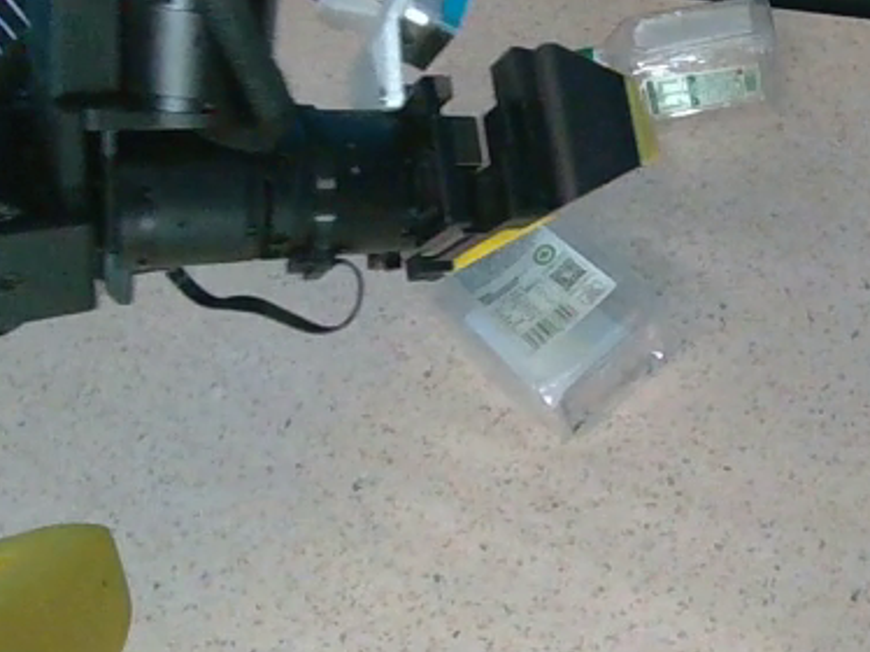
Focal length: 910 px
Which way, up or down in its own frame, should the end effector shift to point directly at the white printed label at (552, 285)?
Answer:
down
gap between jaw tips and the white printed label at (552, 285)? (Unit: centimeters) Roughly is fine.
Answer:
38 cm
